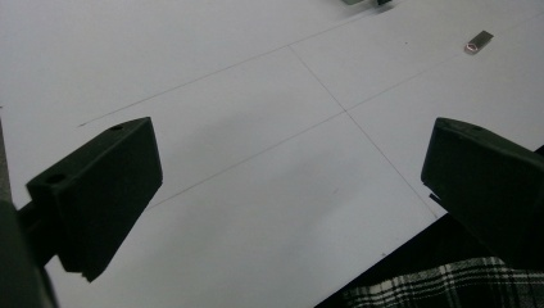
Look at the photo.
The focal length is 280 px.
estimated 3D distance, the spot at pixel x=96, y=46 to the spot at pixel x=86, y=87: 5.2 cm
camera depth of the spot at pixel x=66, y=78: 24.0 cm
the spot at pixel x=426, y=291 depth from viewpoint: 17.5 cm
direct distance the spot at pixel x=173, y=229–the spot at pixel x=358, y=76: 20.4 cm
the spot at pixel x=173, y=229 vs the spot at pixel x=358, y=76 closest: The spot at pixel x=173, y=229
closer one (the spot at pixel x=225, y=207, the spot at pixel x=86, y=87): The spot at pixel x=225, y=207
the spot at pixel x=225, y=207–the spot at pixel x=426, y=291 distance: 14.1 cm
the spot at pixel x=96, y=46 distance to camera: 26.2 cm
